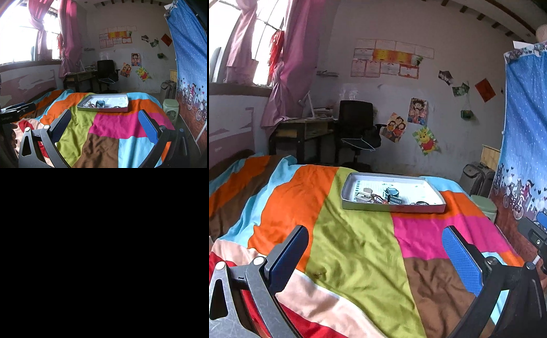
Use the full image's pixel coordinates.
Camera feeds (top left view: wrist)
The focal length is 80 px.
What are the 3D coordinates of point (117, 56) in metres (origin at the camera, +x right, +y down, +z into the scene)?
(0.387, -0.888, 2.121)

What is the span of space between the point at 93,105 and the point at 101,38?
7.412 ft

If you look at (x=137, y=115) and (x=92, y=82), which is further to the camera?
(x=92, y=82)

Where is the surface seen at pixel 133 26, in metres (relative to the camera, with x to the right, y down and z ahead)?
(0.865, -1.822, 1.720)

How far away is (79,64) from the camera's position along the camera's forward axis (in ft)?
6.024

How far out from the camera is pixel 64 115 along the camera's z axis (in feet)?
0.289

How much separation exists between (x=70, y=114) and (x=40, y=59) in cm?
129.7

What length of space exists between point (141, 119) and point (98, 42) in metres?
2.531

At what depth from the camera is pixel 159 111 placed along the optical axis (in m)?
0.396

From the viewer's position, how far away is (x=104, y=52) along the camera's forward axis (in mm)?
2201

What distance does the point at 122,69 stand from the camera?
2.167 m

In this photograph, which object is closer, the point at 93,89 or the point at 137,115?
the point at 137,115

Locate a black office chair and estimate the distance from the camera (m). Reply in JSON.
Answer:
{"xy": [106, 72], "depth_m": 2.046}

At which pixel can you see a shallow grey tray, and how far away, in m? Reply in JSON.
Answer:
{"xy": [103, 109], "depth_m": 0.477}

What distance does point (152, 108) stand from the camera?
0.431m

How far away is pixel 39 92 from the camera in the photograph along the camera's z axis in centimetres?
90.9

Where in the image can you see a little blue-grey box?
[100, 102]

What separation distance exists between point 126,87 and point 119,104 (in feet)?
5.895

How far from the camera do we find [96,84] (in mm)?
2523

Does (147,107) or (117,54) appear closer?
(147,107)
